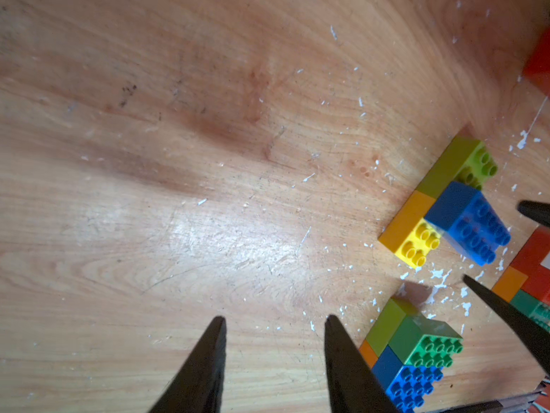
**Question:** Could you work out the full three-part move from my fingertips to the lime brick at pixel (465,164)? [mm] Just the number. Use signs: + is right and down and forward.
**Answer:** 136, -30, 97

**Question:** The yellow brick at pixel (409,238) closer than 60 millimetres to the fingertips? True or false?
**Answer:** False.

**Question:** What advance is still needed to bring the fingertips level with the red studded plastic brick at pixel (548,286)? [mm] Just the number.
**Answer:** 119

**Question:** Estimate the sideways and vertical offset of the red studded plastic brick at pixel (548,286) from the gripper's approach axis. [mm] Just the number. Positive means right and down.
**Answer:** 287, 106

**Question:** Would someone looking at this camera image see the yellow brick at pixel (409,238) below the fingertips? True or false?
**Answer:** False.

